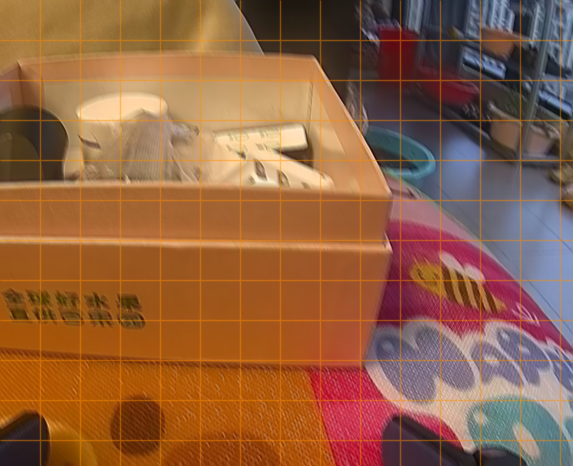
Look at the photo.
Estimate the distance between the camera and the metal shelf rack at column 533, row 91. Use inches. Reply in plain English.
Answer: Looks like 69.9 inches.
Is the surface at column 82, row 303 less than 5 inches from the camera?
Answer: no
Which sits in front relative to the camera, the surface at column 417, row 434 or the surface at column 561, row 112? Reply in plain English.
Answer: It's the surface at column 417, row 434.
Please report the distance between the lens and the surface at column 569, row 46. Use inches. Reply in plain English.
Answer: 72.9 inches, roughly.
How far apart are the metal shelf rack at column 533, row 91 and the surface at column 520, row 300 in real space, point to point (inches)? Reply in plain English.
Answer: That's roughly 72.6 inches.
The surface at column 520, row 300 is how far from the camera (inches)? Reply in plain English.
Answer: 10.0 inches or so.
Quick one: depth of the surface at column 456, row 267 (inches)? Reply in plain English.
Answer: It's roughly 9.7 inches from the lens.
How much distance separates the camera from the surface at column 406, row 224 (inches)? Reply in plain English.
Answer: It's about 10.9 inches away.
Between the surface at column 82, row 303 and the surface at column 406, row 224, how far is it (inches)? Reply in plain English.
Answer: Just about 7.2 inches.
